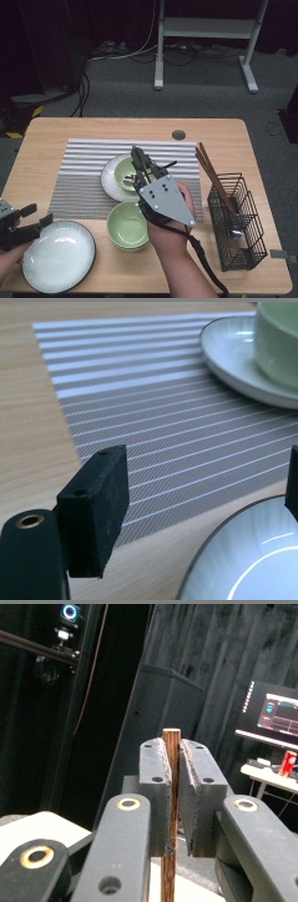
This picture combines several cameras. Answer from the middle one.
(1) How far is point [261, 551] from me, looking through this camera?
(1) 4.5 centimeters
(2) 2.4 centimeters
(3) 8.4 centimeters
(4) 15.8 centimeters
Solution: 4
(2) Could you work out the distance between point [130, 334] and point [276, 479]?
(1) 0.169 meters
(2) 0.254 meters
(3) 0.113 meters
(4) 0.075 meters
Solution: 2
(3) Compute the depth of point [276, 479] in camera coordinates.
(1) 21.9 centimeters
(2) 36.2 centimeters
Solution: 1
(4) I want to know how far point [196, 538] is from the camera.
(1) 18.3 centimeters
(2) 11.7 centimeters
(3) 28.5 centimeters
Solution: 1
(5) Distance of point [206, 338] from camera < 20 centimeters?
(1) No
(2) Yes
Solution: 1
